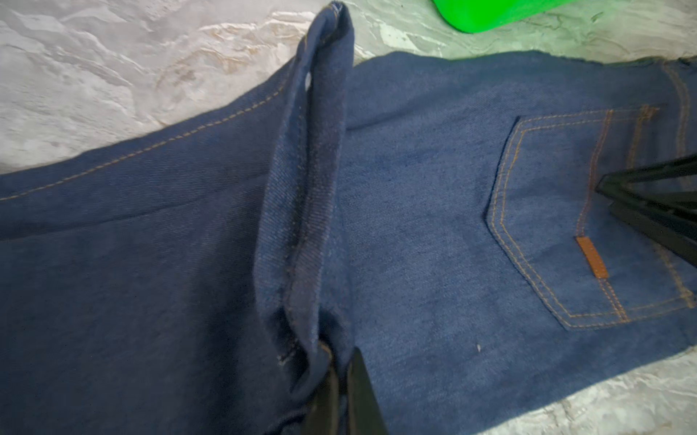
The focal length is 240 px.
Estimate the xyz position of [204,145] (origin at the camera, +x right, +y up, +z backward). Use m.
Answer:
(-0.083, 0.045, -0.150)

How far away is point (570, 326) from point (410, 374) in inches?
4.46

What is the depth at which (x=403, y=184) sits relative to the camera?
6.16 inches

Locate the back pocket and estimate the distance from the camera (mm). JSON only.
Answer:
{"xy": [565, 226], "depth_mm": 172}

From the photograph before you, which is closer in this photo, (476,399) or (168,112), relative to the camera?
(476,399)

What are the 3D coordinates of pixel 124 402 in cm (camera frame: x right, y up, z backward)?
(-10.5, -8.1, -11.8)

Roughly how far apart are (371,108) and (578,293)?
17.7cm

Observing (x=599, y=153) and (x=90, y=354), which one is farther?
(x=599, y=153)

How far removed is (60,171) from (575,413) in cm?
35.9

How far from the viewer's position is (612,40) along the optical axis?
254 millimetres

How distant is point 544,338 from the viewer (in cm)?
15.5

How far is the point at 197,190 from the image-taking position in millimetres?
146

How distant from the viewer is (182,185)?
0.474 feet

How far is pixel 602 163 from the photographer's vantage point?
18.8cm

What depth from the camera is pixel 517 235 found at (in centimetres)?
16.5

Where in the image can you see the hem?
(313, 189)

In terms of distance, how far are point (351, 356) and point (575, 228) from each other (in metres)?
0.190

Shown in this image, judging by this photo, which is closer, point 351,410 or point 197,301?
point 351,410

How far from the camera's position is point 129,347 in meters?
0.123
